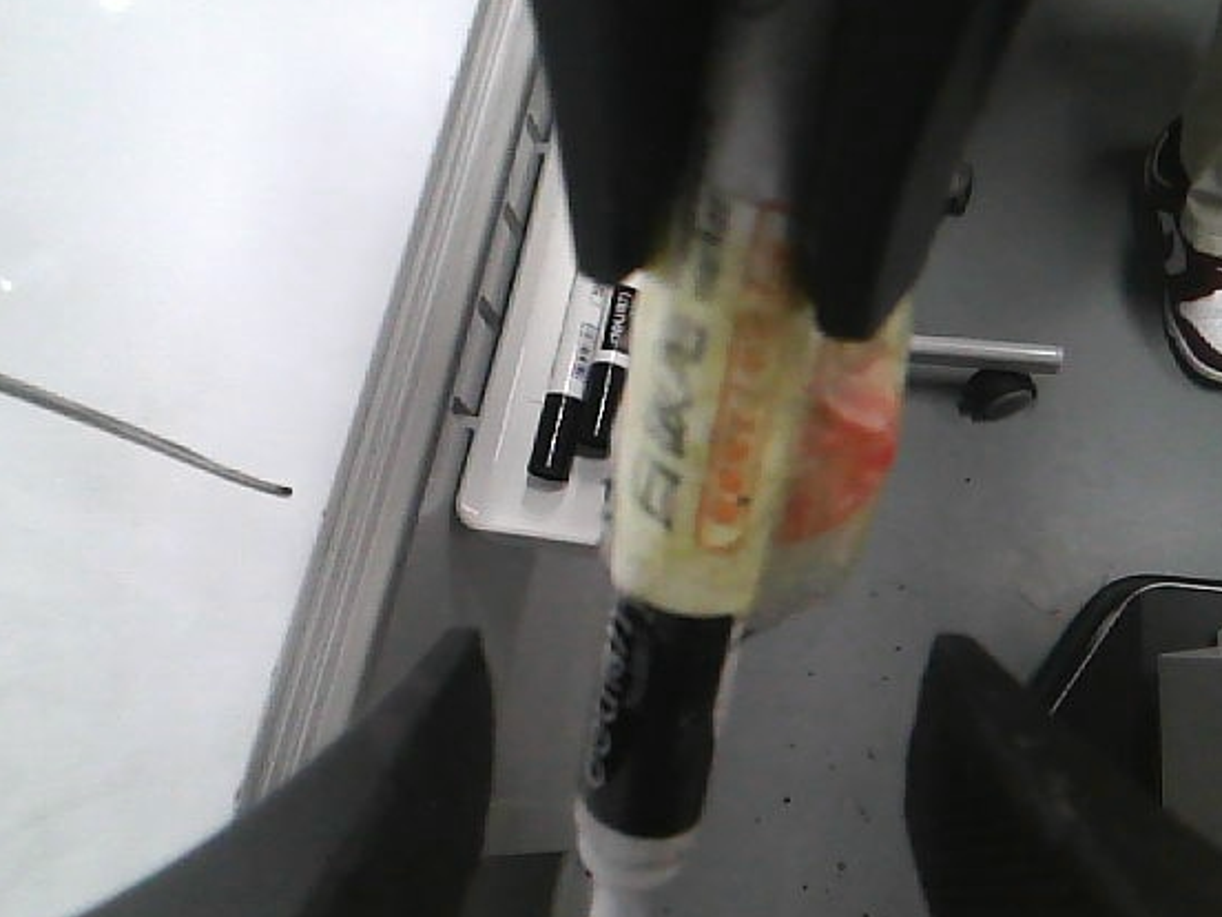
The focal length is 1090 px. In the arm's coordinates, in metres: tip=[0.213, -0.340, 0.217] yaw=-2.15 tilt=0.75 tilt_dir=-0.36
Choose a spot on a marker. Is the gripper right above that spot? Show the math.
Marker: at (660, 734)
Where the gripper would land: (699, 709)
Gap right in the picture ≈ -0.003 m
Gap up in the picture ≈ -0.002 m
Picture right, in the arm's axes = (cos(yaw), sin(yaw)) = (cos(-2.15), sin(-2.15)) = (-0.547, -0.837)
Picture up, in the arm's axes = (-sin(yaw), cos(yaw)) = (0.837, -0.547)
Move = gap right · picture right + gap up · picture up = -0.003 · (-0.547, -0.837) + (-0.002) · (0.837, -0.547) = (0.000, 0.004) m
New position = tip + move = (0.213, -0.340) + (0.000, 0.004) = (0.213, -0.336) m
Length of the move = √(0.000² + 0.004²) = 0.004 m
Lined up (within 0.02 m)? 0.004 < 0.02, so yes
